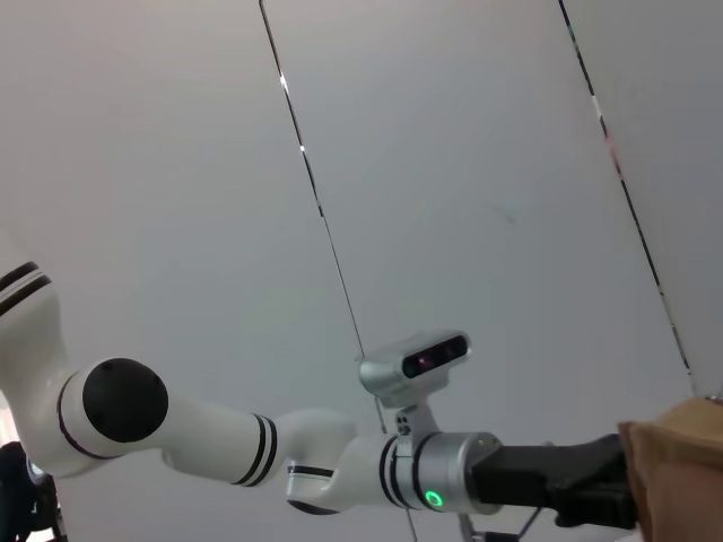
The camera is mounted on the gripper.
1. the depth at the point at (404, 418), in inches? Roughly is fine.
around 22 inches
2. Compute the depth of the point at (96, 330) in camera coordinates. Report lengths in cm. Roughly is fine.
around 82 centimeters
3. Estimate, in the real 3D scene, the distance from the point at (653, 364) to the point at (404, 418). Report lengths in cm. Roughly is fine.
around 49 centimeters
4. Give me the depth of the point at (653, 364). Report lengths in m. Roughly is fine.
around 0.90 meters
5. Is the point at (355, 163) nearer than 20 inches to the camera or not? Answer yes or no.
no
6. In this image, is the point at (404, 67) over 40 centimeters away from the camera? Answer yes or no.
yes
